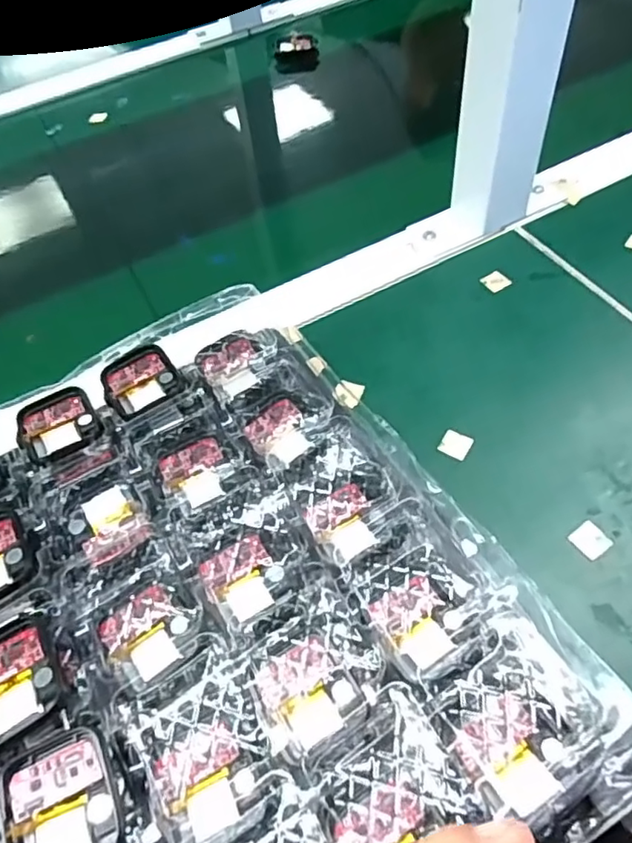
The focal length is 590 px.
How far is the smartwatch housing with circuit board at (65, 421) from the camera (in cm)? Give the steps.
Edge pixels: (18, 444), (93, 408)
Actual size ≈ 4.3 cm
Size in the image = sqrt((93 - 18)^2 + (444 - 408)^2) = 83 px
Distance from the camera = focal length * actual size / size in the image = 590 * 4.3 / 83 = 30.6 cm
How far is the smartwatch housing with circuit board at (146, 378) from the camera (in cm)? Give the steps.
Edge pixels: (106, 401), (171, 362)
Actual size ≈ 4.1 cm
Size in the image = sqrt((171 - 106)^2 + (401 - 362)^2) = 76 px
Distance from the camera = focal length * actual size / size in the image = 590 * 4.1 / 76 = 31.8 cm
